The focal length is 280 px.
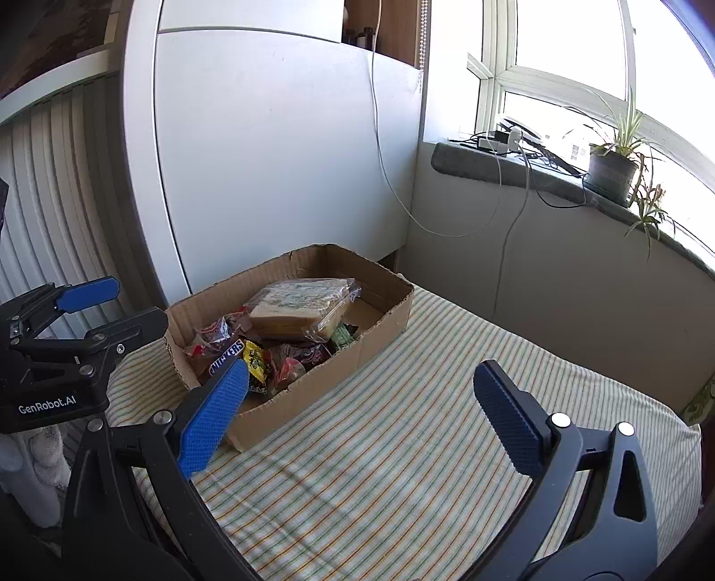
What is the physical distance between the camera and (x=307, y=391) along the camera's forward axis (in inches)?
8.85

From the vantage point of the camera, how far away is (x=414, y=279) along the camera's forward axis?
85.7 cm

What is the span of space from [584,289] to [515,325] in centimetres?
22.5

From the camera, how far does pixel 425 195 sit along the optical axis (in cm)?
71.6

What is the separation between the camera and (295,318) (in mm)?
269

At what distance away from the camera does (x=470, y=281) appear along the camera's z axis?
719 millimetres

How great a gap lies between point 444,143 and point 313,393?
656mm

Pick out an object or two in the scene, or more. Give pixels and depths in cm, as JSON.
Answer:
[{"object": "striped cloth", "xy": [401, 446], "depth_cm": 21.8}]

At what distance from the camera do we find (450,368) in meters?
0.296

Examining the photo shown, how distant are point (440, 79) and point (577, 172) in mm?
560

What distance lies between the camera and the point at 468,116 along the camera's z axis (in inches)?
39.63

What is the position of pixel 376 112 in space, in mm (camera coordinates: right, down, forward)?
(36, -350, 490)

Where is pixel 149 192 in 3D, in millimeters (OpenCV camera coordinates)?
(-245, -106, 240)

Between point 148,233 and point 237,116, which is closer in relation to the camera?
point 148,233

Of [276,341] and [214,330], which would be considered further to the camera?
[276,341]

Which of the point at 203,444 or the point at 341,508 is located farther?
the point at 341,508

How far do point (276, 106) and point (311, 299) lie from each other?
287 millimetres

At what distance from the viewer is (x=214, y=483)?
16.5 centimetres
